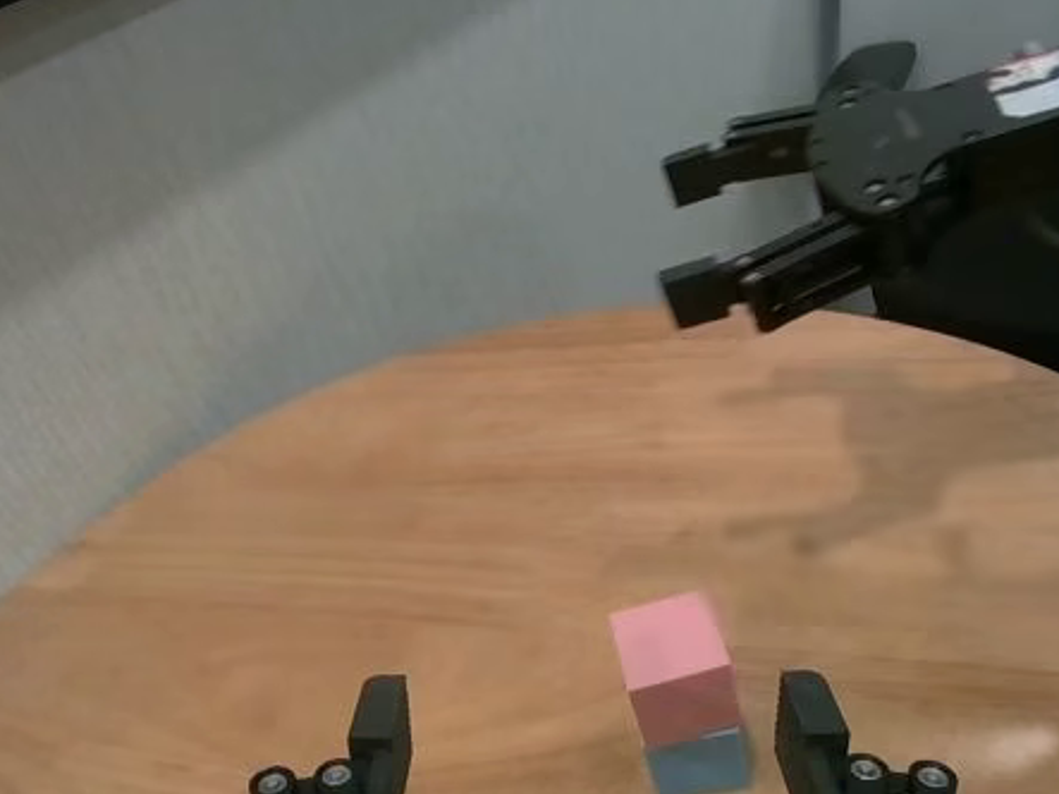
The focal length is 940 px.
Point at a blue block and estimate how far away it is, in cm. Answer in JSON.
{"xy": [713, 764], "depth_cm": 28.7}
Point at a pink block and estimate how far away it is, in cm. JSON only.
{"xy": [675, 661], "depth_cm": 26.6}
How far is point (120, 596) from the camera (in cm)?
45.3
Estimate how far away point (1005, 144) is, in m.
0.265
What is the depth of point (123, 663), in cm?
41.5
